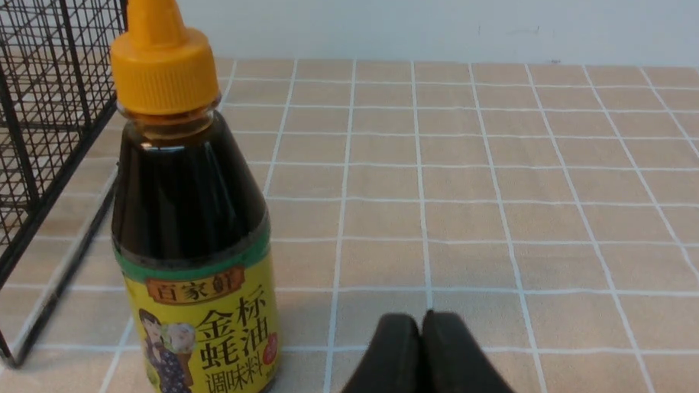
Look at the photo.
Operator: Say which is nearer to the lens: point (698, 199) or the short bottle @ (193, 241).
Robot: The short bottle @ (193, 241) is in front.
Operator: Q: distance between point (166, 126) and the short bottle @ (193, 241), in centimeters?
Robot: Estimated: 4.0 centimeters.
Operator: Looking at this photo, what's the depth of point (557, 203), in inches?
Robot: Approximately 16.6 inches.
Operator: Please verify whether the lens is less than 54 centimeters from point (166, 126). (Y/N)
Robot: Y
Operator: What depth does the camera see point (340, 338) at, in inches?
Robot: It's 13.2 inches away.
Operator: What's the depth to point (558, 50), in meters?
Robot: 0.578 meters from the camera.
